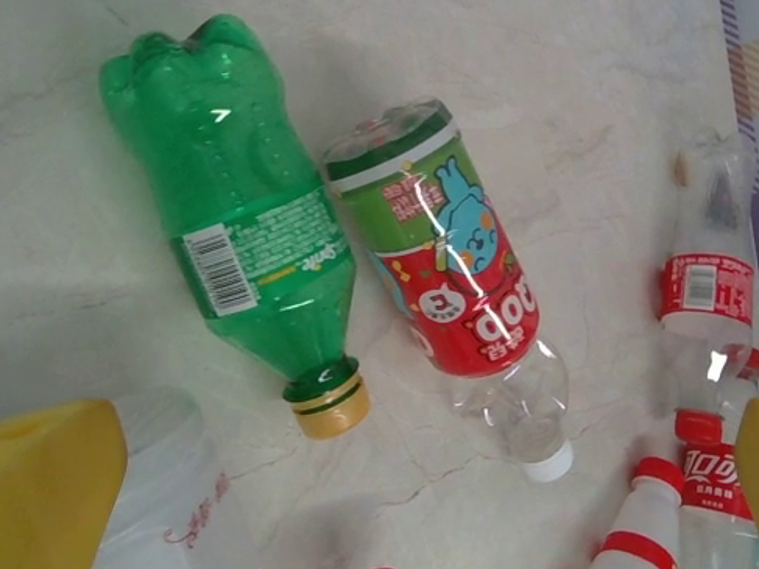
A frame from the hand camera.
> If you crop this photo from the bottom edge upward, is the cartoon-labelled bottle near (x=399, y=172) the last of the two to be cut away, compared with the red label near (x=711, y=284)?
Yes.
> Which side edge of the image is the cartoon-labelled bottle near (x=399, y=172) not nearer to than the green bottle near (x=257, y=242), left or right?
Left.
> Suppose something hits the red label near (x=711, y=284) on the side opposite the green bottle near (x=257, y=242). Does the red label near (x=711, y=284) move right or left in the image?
Left.
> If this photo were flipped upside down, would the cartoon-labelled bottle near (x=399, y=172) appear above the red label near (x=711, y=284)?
No.
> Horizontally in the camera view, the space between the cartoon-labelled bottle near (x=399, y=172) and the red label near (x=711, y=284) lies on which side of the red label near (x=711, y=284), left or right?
Left.
